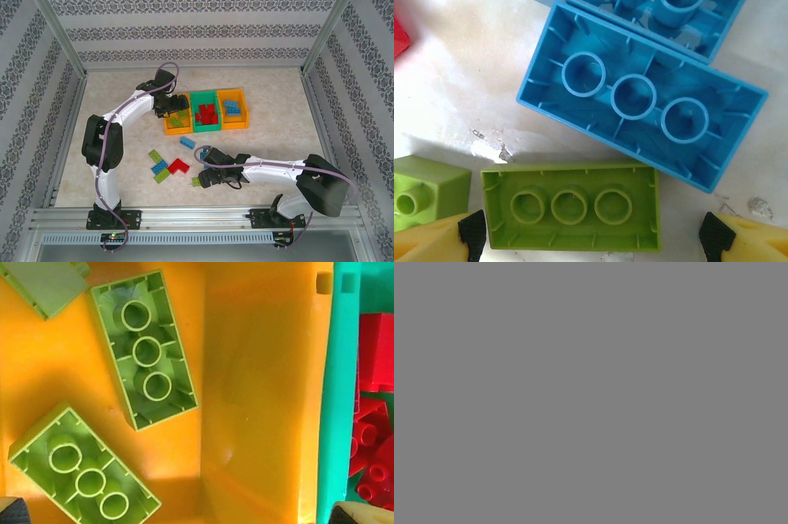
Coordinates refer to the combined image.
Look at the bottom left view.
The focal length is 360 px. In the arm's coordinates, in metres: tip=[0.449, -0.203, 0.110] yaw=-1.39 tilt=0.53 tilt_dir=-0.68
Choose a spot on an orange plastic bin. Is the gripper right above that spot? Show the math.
Orange plastic bin: at (254, 346)
Going straight down, the gripper lands at: (112, 447)
Error right in the image ≈ 0.053 m
Error up in the image ≈ 0.043 m
Image right, in the arm's axes = (cos(yaw), sin(yaw)) = (cos(-1.39), sin(-1.39)) = (0.180, -0.984)
Image up, in the arm's axes = (-sin(yaw), cos(yaw)) = (0.984, 0.180)
Move = error right × image right + error up × image up = 0.053 × (0.180, -0.984) + 0.043 × (0.984, 0.180) = (0.052, -0.044) m
New position = tip + move = (0.449, -0.203) + (0.052, -0.044) = (0.501, -0.247) m
Distance to move = √(0.052² + (-0.044)²) = 0.068 m
Lined up (within 0.02 m)? 0.068 ≥ 0.02, so no
